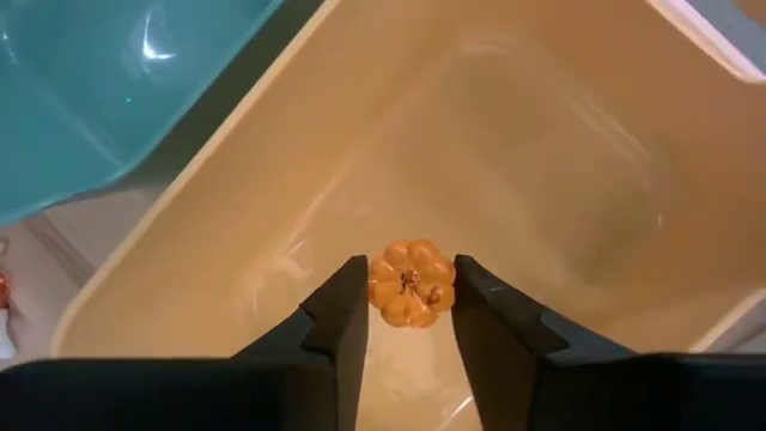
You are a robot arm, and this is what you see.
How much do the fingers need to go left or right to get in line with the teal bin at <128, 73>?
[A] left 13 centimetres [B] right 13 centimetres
A
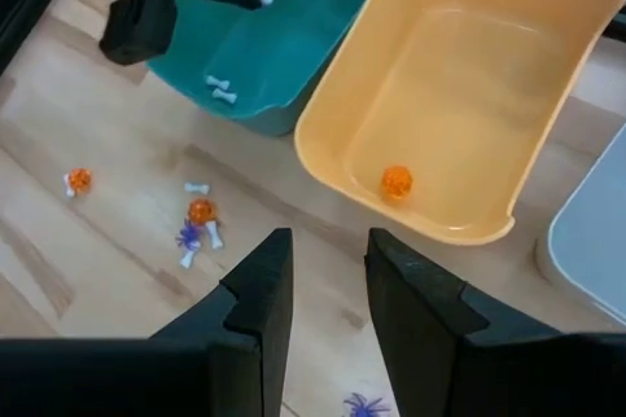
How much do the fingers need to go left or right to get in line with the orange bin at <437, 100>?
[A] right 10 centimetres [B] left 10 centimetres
A
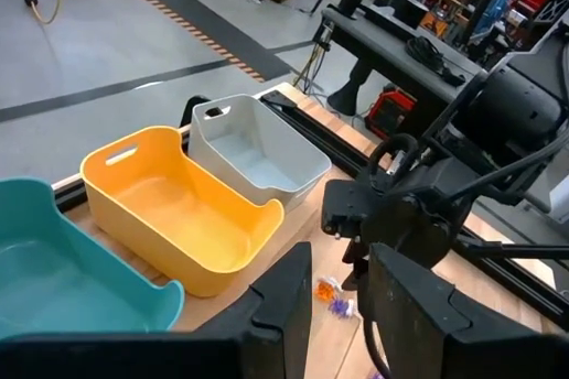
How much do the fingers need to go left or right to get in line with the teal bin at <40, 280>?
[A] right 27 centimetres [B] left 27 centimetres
B
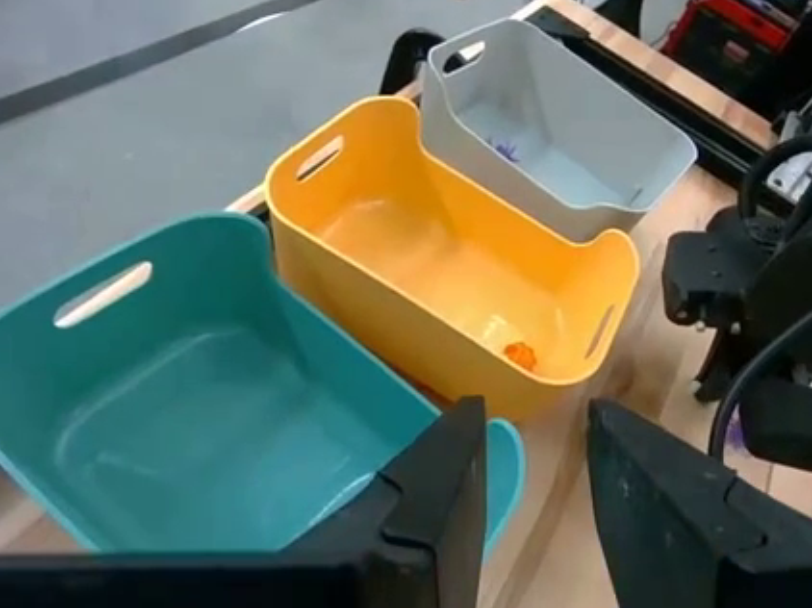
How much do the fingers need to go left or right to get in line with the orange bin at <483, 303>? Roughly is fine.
Left 1 centimetre
